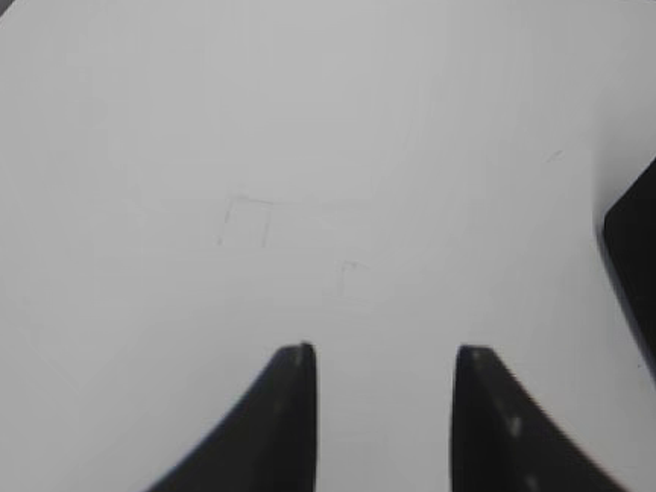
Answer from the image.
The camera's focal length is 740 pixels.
> How far is the spot at [359, 93] from where the picture was taken? Tell me briefly.
The depth is 55.8 centimeters.
> What's the depth to the spot at [85, 272]? Tell me briefly.
Looks like 43.2 centimeters.
> From this vantage point, how far off is the spot at [447, 179]? Tell me briefly.
Roughly 50.8 centimeters.
> How far into the scene is the spot at [94, 307], counting from the camera? Tell me briefly.
Approximately 41.8 centimeters.
> From the viewpoint of this shot, is the spot at [336, 149] under 130 centimeters away? Answer yes or no.
Yes
